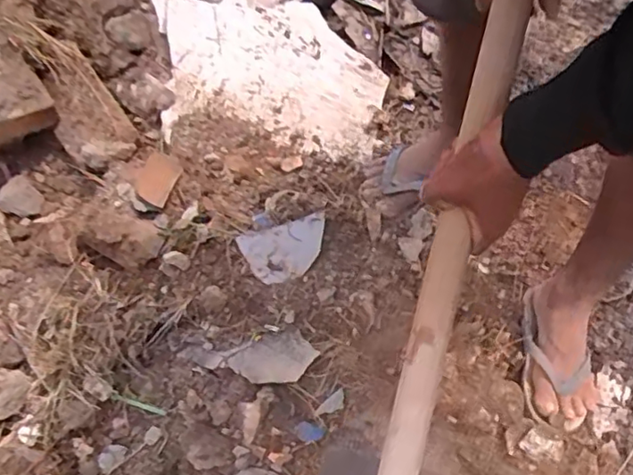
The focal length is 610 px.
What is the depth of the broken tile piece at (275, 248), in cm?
95.4
